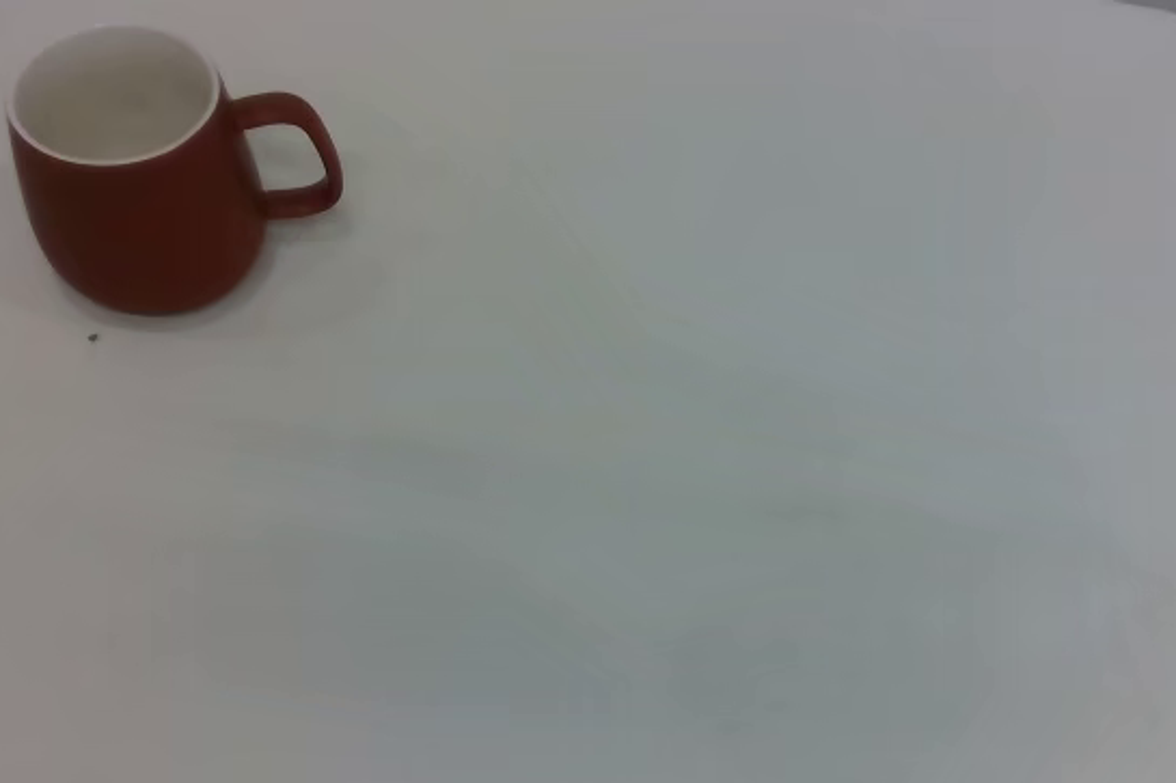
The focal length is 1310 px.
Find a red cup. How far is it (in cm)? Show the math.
Position in the image: (143, 184)
Opposite edges: (41, 251), (230, 93)
Size in the image = sqrt((230 - 41)^2 + (251 - 93)^2) = 246 px
Real size: about 10.2 cm
Depth = focal length * real size / size in the image = 1310 * 10.2 / 246 = 54.3 cm
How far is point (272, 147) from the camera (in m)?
0.620
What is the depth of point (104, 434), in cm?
53.8
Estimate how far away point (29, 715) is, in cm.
47.7
